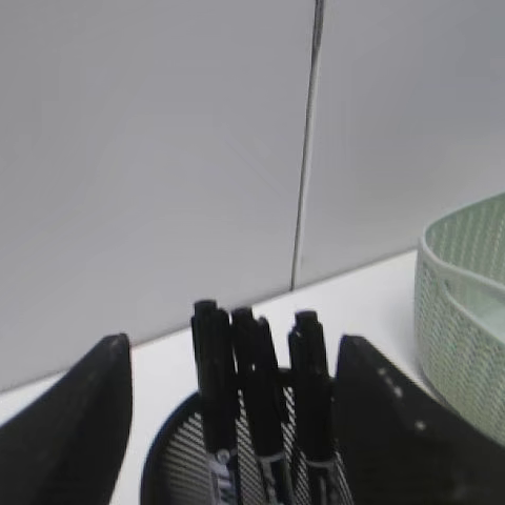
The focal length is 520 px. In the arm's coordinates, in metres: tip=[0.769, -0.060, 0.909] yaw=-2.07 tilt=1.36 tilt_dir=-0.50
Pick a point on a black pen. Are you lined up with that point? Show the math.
Black pen: pixel (219, 426)
Going straight down, the gripper lands at: (224, 502)
Offset right in the picture ≈ -0.002 m
Offset up in the picture ≈ 0.016 m
Picture right, in the arm's axes = (cos(yaw), sin(yaw)) = (cos(-2.07), sin(-2.07)) = (-0.479, -0.878)
Picture up, in the arm's axes = (-sin(yaw), cos(yaw)) = (0.878, -0.479)
Move = offset right × picture right + offset up × picture up = -0.002 × (-0.479, -0.878) + 0.016 × (0.878, -0.479) = (0.015, -0.006) m
New position = tip + move = (0.769, -0.060) + (0.015, -0.006) = (0.784, -0.066) m
Distance to move = √(0.015² + (-0.006)²) = 0.016 m
Lined up (within 0.02 m)? 0.016 < 0.02, so yes
